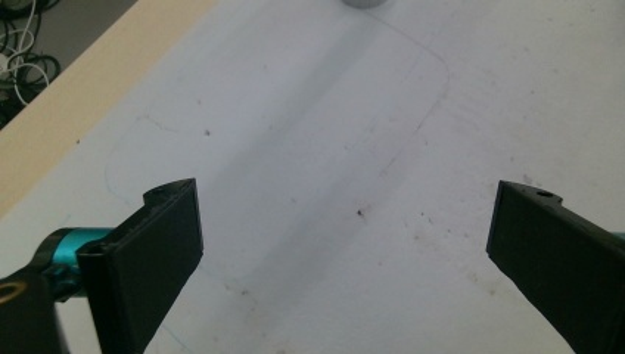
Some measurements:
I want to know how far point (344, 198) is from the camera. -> 273 mm
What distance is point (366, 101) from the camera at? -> 296 mm
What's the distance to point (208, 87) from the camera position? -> 308 mm
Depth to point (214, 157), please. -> 288 mm
